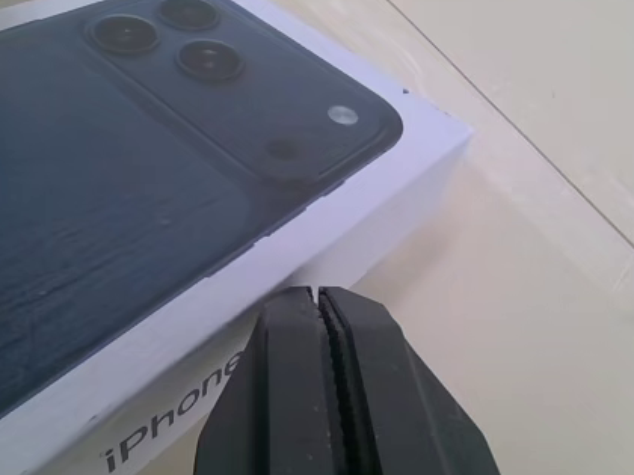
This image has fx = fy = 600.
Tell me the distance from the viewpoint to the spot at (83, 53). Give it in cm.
12.5 centimetres.
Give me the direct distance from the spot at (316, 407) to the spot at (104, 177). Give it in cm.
6.1 centimetres.
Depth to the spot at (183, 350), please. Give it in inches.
3.3 inches.
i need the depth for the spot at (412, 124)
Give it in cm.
13.5 centimetres.
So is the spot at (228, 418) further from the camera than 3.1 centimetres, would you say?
Yes.
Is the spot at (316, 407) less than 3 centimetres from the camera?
No.
